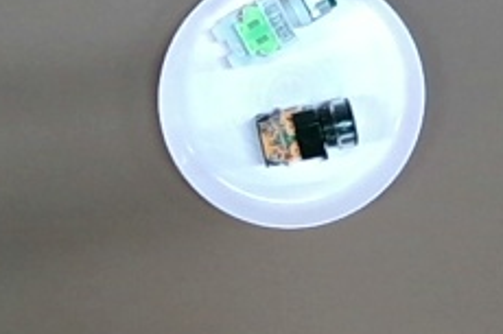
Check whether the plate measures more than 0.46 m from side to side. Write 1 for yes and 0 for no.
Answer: 0
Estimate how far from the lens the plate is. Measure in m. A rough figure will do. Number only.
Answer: 0.60
